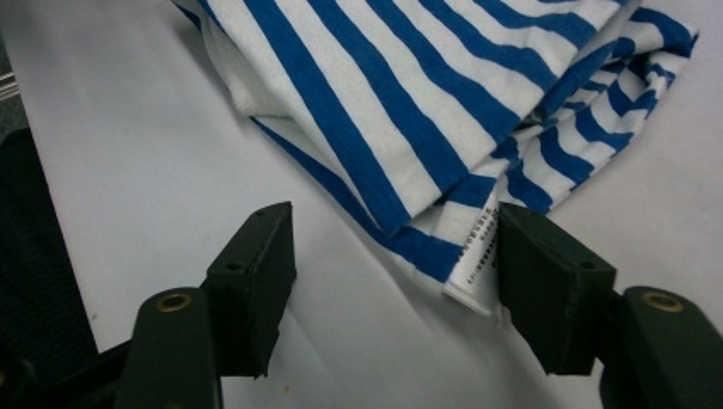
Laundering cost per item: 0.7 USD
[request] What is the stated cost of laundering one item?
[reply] 0.7 USD
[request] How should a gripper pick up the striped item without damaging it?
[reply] It should gently pinch a folded section of the fabric and lift slowly, avoiding pulling on the tag.
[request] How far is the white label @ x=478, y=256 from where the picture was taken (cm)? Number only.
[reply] 8.3
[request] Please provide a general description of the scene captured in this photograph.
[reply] A folded piece of blue and white striped fabric lies on a pale, smooth covering, with a small printed tag protruding from its edge. Two dark gripper fingers extend into the view from the lower part of the image, one on either side. A dark area is visible along the left edge.
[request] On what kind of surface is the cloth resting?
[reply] It is resting on a flat surface that appears white or pale grey.
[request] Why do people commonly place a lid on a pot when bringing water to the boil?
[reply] A lid retains heat and steam, so the water boils sooner.
